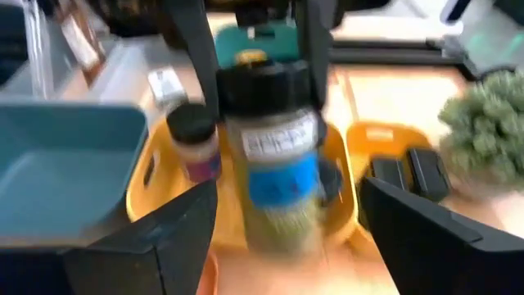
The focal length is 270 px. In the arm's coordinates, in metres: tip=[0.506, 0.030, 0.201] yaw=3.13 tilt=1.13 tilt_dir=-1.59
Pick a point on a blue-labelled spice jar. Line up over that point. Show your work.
Blue-labelled spice jar: at (274, 165)
Spot straight below the gripper: (277, 246)
Error right in the picture ≈ -0.003 m
Error up in the picture ≈ 0.023 m
Picture right, in the arm's axes = (cos(yaw), sin(yaw)) = (cos(3.13), sin(3.13)) = (-1.000, 0.012)
Picture up, in the arm's axes = (-sin(yaw), cos(yaw)) = (-0.012, -1.000)
Move = error right × picture right + error up × picture up = -0.003 × (-1.000, 0.012) + 0.023 × (-0.012, -1.000) = (0.003, -0.023) m
Target = tip + move = (0.506, 0.030) + (0.003, -0.023) = (0.509, 0.007) m
Distance to move = √(0.003² + (-0.023)²) = 0.023 m
Already lined up (within 0.02 m)? 0.023 ≥ 0.02, so no
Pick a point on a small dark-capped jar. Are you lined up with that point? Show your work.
Small dark-capped jar: at (195, 142)
Spot straight below the gripper: (277, 246)
Error right in the picture ≈ -0.069 m
Error up in the picture ≈ 0.115 m
Picture right, in the arm's axes = (cos(yaw), sin(yaw)) = (cos(3.13), sin(3.13)) = (-1.000, 0.012)
Picture up, in the arm's axes = (-sin(yaw), cos(yaw)) = (-0.012, -1.000)
Move = error right × picture right + error up × picture up = -0.069 × (-1.000, 0.012) + 0.115 × (-0.012, -1.000) = (0.068, -0.116) m
Target = tip + move = (0.506, 0.030) + (0.068, -0.116) = (0.574, -0.086) m
Distance to move = √(0.068² + (-0.116)²) = 0.134 m
Lined up (within 0.02 m)? 0.134 ≥ 0.02, so no
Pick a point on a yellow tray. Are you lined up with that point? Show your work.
Yellow tray: at (148, 175)
Spot straight below the gripper: (277, 246)
Error right in the picture ≈ -0.119 m
Error up in the picture ≈ 0.103 m
Picture right, in the arm's axes = (cos(yaw), sin(yaw)) = (cos(3.13), sin(3.13)) = (-1.000, 0.012)
Picture up, in the arm's axes = (-sin(yaw), cos(yaw)) = (-0.012, -1.000)
Move = error right × picture right + error up × picture up = -0.119 × (-1.000, 0.012) + 0.103 × (-0.012, -1.000) = (0.118, -0.104) m
Target = tip + move = (0.506, 0.030) + (0.118, -0.104) = (0.624, -0.074) m
Distance to move = √(0.118² + (-0.104)²) = 0.157 m
Lined up (within 0.02 m)? 0.157 ≥ 0.02, so no
